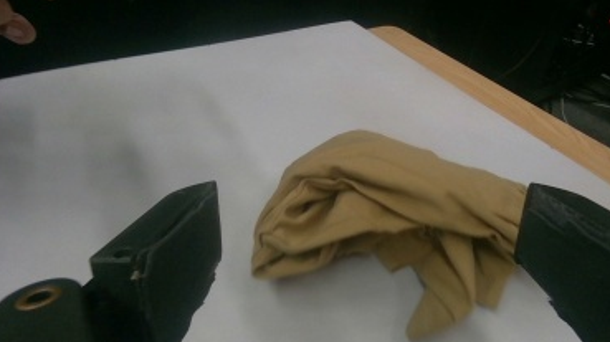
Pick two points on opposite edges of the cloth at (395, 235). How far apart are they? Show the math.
Actual span ~ 16.7 cm
Opposite edges: (275, 191), (508, 277)
Span in pixels = sqrt((508 - 275)**2 + (277 - 191)**2) = 248 px
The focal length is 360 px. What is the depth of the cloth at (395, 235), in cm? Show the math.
Depth = focal length * actual span / span in pixels = 360 * 16.7 / 248 = 24.2 cm
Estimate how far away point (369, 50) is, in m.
0.544
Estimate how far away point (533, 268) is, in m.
0.087
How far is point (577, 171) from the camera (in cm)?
36.2
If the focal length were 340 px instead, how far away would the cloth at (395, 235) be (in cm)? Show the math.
Depth = focal length * actual span / span in pixels = 340 * 16.7 / 248 = 22.9 cm
